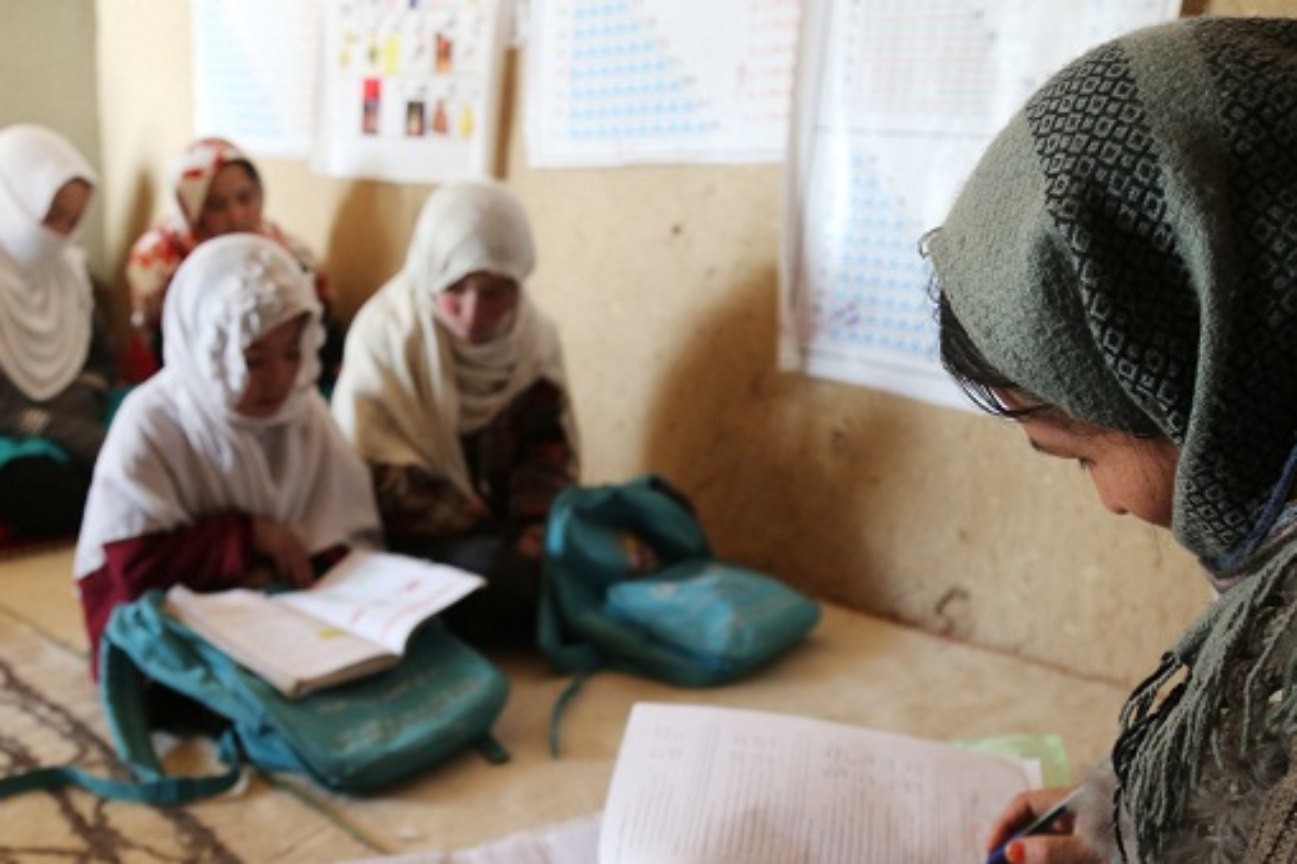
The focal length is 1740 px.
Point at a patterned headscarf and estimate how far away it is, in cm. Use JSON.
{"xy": [1183, 243], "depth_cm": 83.9}
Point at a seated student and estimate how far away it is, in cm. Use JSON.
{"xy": [462, 403], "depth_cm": 238.2}
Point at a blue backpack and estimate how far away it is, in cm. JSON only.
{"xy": [284, 725], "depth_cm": 171.9}
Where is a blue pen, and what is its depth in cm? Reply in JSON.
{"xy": [1020, 834], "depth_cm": 118.1}
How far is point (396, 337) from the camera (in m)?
2.35
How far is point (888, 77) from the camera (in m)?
2.10
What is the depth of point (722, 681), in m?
2.09
